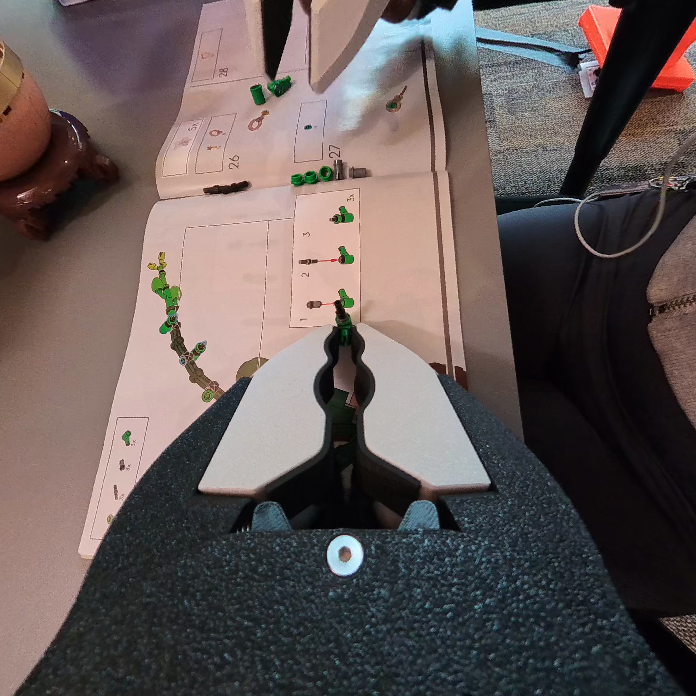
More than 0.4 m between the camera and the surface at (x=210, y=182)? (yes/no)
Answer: no
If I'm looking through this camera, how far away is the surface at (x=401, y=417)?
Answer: 0.080 m
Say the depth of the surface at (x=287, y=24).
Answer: 0.122 m
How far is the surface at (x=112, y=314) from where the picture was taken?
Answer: 0.171 m
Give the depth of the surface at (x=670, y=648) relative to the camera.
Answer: 0.276 m
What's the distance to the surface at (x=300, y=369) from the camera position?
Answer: 0.098 m
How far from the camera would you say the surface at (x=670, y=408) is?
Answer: 0.186 m
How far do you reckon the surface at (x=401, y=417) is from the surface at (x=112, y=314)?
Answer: 0.180 m
